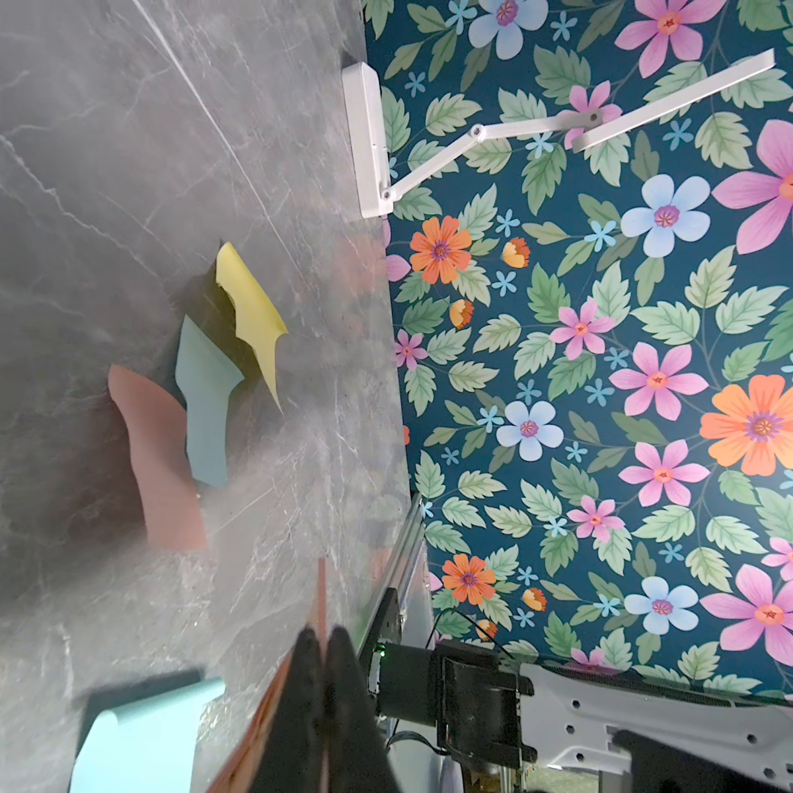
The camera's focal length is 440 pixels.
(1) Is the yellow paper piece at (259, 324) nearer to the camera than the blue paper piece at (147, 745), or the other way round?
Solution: The blue paper piece
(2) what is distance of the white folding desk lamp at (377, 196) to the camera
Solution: 50.4 centimeters
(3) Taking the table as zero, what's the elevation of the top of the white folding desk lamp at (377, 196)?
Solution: 2.4 centimeters
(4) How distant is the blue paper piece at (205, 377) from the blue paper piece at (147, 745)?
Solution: 16.2 centimeters
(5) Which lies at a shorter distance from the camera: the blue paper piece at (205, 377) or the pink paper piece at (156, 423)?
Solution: The pink paper piece
